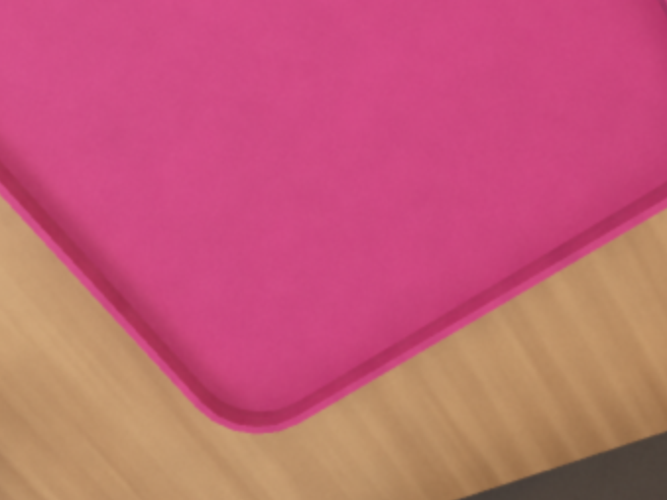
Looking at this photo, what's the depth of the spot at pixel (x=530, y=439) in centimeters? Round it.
27
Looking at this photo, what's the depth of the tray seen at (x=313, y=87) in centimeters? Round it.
23
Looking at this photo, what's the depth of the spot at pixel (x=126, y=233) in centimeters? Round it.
24
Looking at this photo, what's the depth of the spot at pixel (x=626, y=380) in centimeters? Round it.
26
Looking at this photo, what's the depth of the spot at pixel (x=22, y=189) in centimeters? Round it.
24
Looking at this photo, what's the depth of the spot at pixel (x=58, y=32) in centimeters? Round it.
22
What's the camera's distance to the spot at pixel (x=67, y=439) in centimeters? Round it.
28
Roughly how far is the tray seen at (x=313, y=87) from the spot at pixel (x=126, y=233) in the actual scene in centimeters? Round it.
7
